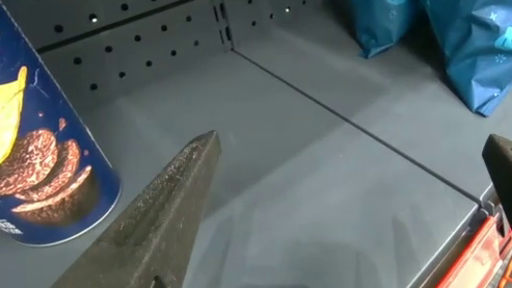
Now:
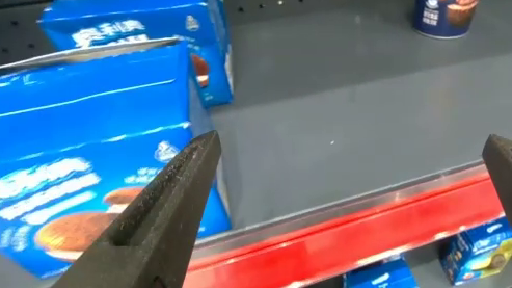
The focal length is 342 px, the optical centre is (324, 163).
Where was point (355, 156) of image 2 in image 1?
out of view
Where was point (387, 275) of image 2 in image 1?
out of view
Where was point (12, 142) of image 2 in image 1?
out of view
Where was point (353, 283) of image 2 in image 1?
out of view
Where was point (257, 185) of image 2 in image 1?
out of view
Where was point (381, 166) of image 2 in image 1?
out of view
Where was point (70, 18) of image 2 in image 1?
out of view
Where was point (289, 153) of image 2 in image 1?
out of view
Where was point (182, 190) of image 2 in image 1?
on the gripper
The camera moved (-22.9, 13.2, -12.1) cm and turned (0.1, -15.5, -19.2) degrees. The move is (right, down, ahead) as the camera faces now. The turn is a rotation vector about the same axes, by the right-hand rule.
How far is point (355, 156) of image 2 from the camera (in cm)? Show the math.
Same point in image 1: out of view, so can't triangulate
Estimated depth ≈ 24.8 cm
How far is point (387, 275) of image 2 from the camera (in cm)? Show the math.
Same point in image 1: out of view, so can't triangulate
Estimated depth ≈ 46.1 cm
